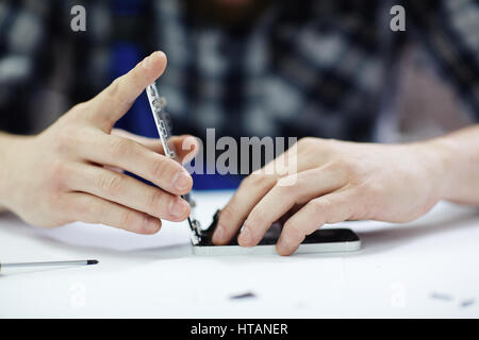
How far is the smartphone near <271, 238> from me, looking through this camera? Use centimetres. approximately 52.4 centimetres
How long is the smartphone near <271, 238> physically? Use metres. approximately 0.122 metres
